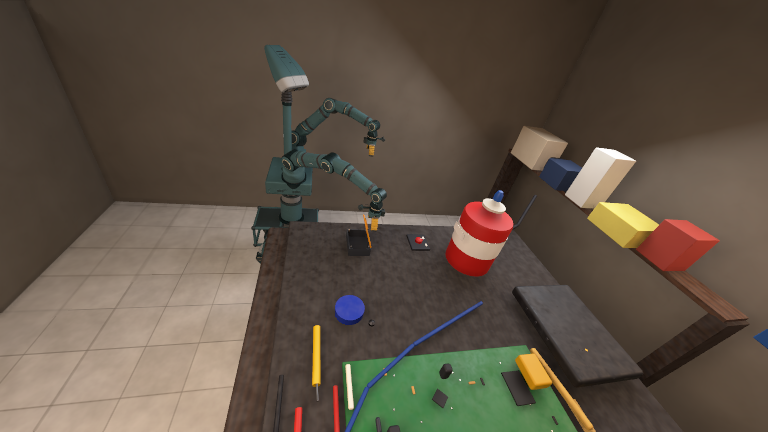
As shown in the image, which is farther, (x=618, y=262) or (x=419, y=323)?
(x=618, y=262)

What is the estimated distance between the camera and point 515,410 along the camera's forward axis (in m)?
1.117

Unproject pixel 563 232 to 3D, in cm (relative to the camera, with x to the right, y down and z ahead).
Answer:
(180.9, 16.6, 281.8)

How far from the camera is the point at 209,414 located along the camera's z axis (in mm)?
1561

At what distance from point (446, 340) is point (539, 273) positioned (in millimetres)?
922

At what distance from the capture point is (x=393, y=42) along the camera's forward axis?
2367mm

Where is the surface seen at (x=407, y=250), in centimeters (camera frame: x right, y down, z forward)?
(15.0, 22.1, 178.9)

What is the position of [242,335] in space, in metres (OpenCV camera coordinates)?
(-0.983, 0.830, 1.943)

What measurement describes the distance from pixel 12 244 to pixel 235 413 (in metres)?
2.143

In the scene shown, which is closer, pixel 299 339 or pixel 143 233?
pixel 299 339

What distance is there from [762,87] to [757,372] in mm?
1617

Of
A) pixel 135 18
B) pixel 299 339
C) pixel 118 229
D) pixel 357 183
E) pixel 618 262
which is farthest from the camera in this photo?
pixel 118 229

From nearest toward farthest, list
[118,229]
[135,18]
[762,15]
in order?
[762,15], [135,18], [118,229]

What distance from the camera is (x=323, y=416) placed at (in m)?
0.994

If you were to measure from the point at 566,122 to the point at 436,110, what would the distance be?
1330 mm

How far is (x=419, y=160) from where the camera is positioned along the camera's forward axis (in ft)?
10.174

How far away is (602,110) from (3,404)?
446.5 cm

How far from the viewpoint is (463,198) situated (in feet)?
11.639

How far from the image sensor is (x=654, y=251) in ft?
5.354

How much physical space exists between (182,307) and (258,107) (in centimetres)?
172.5

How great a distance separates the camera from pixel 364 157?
2960mm

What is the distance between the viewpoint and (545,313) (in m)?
1.451

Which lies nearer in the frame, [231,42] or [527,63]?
[231,42]
